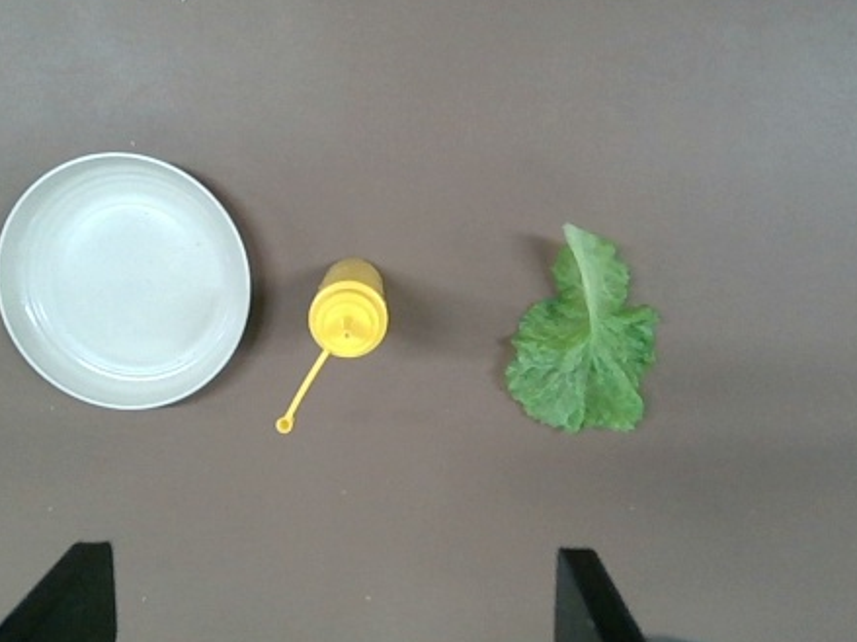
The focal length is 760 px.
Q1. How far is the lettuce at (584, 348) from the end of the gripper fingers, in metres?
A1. 0.442 metres.

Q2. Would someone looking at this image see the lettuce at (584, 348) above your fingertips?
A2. Yes.

